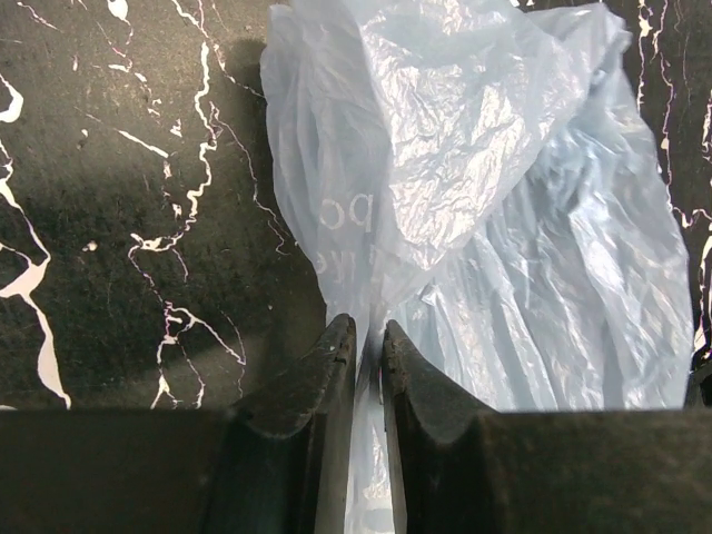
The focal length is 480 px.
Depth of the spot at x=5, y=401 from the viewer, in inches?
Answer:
6.8in
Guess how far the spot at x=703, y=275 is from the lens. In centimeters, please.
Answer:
32.7cm
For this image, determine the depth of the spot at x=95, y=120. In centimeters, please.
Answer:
16.7cm
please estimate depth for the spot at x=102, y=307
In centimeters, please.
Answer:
18.0cm
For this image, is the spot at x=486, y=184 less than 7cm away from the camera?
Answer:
no
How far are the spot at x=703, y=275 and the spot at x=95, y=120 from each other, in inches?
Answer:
14.8in
